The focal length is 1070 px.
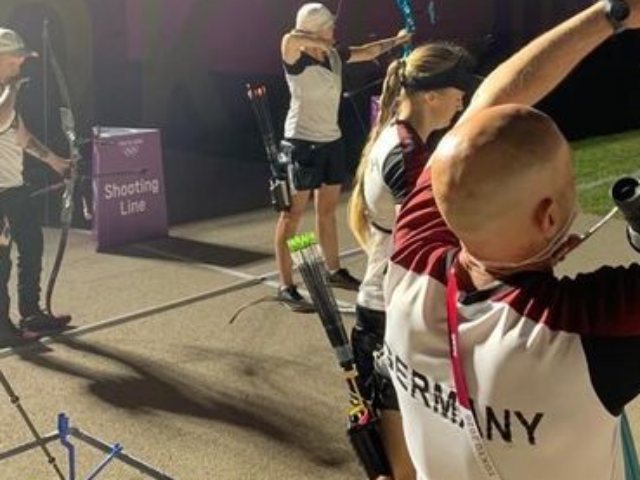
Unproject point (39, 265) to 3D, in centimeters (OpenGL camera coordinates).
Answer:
(-179, -17, -698)

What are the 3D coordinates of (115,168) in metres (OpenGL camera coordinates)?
(-1.74, 0.61, -9.28)

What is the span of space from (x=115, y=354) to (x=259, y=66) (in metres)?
10.2

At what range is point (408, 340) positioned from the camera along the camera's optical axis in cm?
201

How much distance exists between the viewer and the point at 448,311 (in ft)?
6.24

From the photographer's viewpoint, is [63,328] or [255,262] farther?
[255,262]

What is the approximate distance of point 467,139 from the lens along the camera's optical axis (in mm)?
1731

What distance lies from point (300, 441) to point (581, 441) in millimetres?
3522

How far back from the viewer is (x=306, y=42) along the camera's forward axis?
774 cm

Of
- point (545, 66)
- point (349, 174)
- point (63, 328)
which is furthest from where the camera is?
point (349, 174)

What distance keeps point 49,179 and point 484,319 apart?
863 cm

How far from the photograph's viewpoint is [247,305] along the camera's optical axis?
7.42 metres

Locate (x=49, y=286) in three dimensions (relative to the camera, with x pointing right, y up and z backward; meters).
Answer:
(-1.78, -0.31, -7.19)

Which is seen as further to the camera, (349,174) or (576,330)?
(349,174)

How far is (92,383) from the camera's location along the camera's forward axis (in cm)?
607

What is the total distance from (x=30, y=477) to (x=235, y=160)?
952 centimetres

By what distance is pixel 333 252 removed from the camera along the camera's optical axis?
309 inches

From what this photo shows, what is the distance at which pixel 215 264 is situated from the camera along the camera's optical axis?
8.68 meters

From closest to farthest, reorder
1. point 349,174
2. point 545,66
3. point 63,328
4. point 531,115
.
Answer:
point 531,115 < point 545,66 < point 63,328 < point 349,174

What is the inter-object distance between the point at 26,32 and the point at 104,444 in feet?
28.8

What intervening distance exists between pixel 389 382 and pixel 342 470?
1689 millimetres

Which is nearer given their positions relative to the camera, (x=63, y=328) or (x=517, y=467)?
(x=517, y=467)

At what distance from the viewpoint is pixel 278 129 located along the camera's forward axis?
45.4ft
